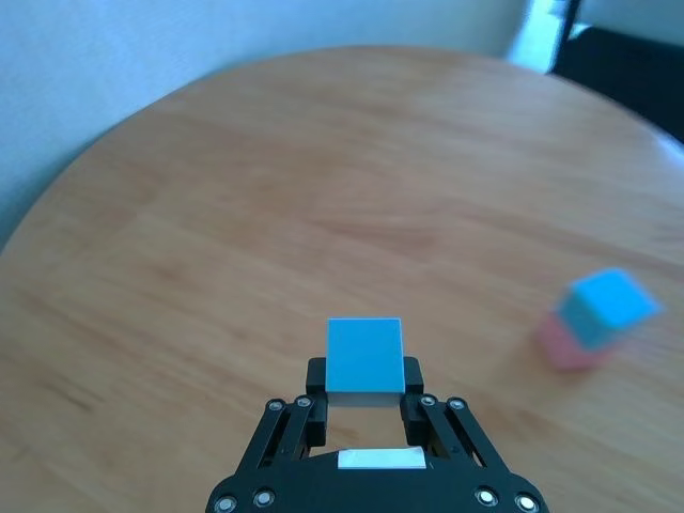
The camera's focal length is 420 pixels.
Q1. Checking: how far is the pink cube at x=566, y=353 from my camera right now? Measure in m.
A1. 0.251m

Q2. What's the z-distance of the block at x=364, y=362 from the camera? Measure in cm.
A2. 16.3cm

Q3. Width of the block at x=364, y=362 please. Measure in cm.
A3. 3.0cm

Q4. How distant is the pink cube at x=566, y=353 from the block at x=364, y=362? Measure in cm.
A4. 15.5cm

